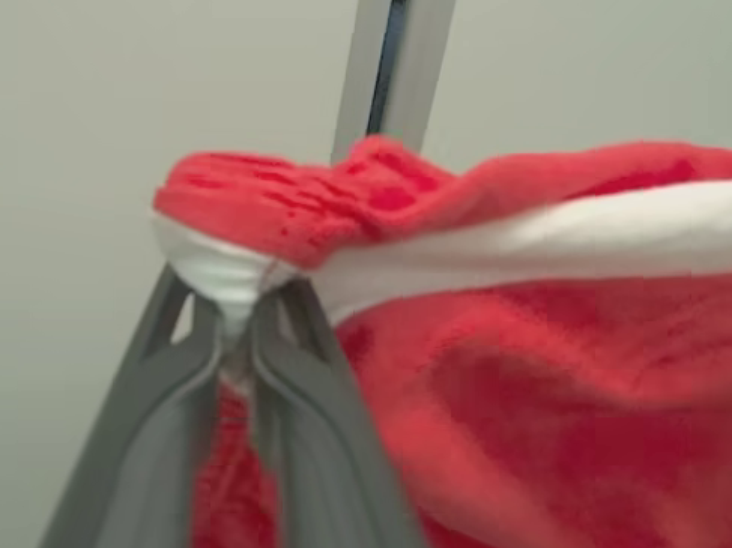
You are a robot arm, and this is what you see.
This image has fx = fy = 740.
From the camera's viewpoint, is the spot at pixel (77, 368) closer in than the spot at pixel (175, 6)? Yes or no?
No.

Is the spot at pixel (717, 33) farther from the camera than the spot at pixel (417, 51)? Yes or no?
Yes.

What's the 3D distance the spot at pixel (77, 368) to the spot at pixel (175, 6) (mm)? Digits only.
319

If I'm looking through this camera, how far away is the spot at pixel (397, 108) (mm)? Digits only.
627

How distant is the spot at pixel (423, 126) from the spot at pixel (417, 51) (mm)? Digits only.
65

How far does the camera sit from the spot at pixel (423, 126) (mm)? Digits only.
641

